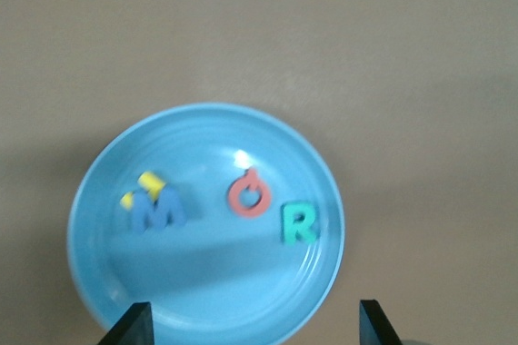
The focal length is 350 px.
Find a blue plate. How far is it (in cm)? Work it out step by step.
Location: (226, 234)
Opposite edges: (92, 163), (321, 301)
Apparent size = √((321 - 92)² + (301 - 163)²) = 267 px
Real size ≈ 19.4 cm
Distance = focal length × real size / apparent size = 350 × 19.4 / 267 = 25.4 cm
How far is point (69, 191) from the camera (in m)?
0.256
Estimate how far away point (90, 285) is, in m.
0.247
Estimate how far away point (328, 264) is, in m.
0.274
